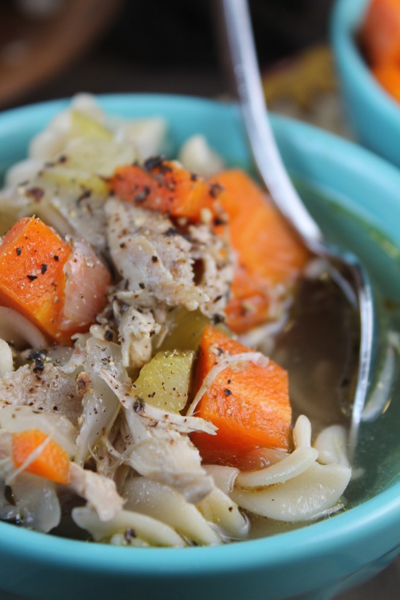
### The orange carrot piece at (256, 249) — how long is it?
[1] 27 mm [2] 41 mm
2

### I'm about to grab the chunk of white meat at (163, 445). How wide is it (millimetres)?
16 mm.

